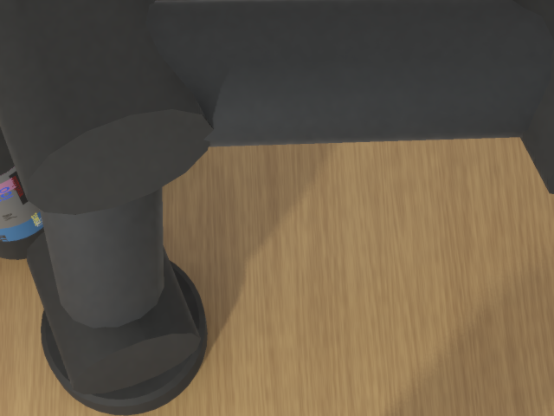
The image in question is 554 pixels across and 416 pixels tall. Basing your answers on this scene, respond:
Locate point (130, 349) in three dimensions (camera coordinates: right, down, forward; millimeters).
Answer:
(-93, 90, 863)

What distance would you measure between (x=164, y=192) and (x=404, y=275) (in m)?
0.194

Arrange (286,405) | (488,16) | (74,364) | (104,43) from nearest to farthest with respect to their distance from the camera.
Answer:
(104,43) → (488,16) → (74,364) → (286,405)

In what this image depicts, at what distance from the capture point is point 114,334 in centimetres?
85.9

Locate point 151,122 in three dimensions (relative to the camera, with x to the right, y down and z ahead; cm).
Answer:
(-5.4, -3.7, 59.1)

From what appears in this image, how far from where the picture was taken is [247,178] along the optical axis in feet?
3.428

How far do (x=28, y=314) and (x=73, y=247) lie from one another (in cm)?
27.7

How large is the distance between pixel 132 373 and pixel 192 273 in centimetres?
12.7

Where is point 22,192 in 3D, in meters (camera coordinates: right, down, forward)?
(-0.173, -0.010, 0.924)

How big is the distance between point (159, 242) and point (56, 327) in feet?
0.420

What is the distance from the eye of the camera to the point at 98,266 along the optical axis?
2.507 ft

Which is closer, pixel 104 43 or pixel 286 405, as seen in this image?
pixel 104 43

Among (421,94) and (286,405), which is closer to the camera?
(421,94)

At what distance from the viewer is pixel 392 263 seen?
1018mm

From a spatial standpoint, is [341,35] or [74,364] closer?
[341,35]

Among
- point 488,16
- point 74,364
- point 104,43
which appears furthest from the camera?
point 74,364

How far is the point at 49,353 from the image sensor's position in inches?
37.74

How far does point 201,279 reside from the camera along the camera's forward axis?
3.330 ft

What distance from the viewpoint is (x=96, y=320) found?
850mm

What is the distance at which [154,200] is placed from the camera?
0.727m

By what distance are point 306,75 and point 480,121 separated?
0.089 metres

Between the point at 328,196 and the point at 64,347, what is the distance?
25.7cm

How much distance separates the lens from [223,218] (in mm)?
1033
